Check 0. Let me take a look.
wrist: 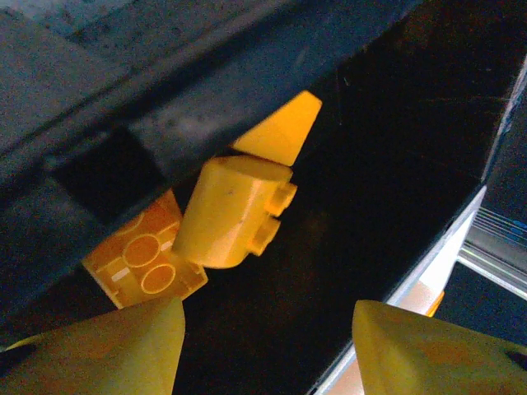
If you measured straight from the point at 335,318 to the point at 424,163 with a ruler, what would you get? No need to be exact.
Somewhere around 3 inches.
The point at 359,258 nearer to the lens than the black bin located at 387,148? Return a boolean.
True
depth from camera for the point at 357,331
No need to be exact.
3 inches.
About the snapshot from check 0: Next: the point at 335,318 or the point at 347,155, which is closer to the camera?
The point at 335,318 is in front.
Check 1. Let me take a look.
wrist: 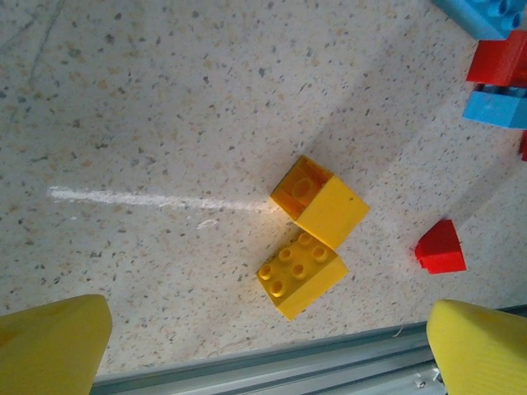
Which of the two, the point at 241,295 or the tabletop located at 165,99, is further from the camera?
The farther one is the point at 241,295.
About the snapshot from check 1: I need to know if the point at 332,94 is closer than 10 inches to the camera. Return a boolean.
True
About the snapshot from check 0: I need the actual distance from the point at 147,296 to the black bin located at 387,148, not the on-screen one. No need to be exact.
Roughly 5 inches in a straight line.
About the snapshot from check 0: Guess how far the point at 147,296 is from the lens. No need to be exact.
Depth: 4 inches.
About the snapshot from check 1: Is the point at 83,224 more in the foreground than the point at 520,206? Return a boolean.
True
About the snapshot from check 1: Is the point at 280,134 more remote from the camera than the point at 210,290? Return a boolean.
False
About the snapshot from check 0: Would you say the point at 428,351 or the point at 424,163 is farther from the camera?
It would be the point at 424,163.
